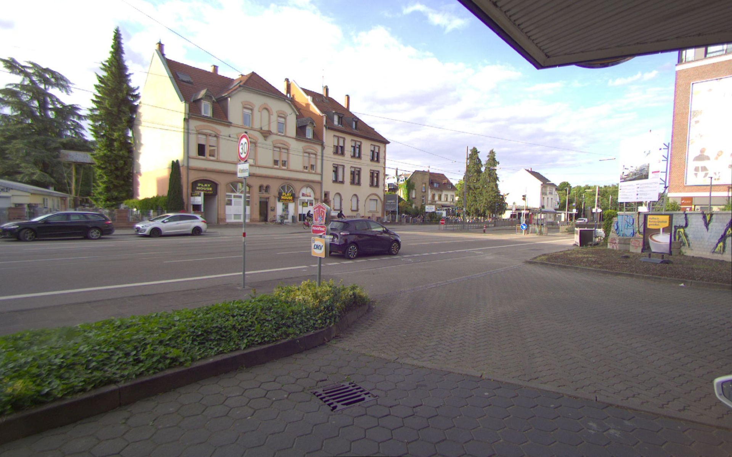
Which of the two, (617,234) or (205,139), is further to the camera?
(205,139)

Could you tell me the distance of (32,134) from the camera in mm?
59932

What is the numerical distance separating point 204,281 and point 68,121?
265 feet

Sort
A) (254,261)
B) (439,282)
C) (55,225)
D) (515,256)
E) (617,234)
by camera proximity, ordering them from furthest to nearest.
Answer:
(55,225), (617,234), (515,256), (254,261), (439,282)

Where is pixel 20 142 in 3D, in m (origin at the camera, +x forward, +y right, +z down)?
(56.52, -52.48, -12.84)

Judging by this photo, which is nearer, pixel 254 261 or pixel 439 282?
pixel 439 282

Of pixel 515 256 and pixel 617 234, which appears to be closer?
pixel 515 256

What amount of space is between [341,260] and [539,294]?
7.28 meters

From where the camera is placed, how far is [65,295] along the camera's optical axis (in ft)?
24.9

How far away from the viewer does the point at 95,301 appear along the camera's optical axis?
21.9 ft

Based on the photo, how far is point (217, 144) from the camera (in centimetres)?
3475

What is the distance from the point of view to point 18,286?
797 cm

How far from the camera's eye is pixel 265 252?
14.8 metres

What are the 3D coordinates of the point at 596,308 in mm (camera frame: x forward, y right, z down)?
(6559, 3982, 1303)

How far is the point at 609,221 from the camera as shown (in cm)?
2202

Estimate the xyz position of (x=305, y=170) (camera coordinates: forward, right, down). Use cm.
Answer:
(4290, -717, -670)

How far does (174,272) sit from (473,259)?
1058 centimetres

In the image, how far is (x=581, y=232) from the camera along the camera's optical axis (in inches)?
916

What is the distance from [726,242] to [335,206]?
37212 mm

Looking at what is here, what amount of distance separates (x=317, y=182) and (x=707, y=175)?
36.6 meters

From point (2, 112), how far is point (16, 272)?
79145mm

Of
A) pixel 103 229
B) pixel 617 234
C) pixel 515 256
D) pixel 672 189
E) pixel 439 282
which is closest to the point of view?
pixel 439 282

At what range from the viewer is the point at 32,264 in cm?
1058
